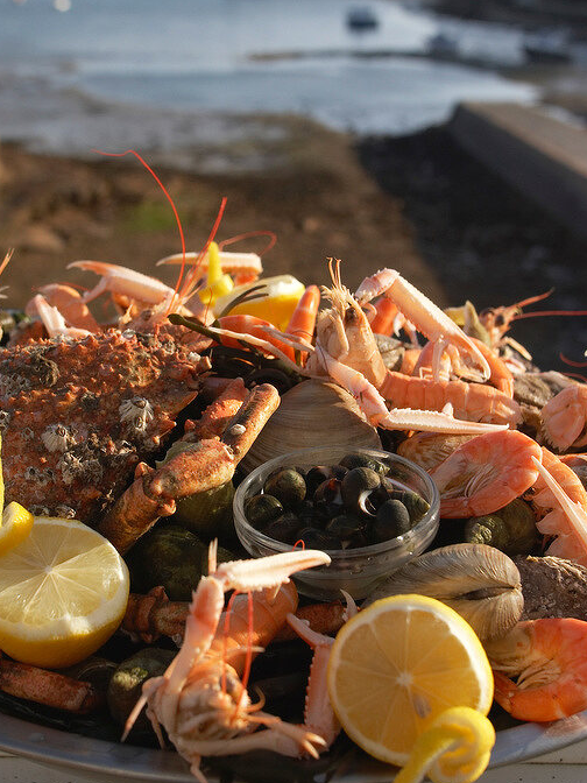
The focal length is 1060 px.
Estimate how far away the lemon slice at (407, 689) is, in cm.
37.6
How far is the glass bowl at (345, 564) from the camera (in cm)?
42.1
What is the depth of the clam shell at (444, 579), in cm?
41.4
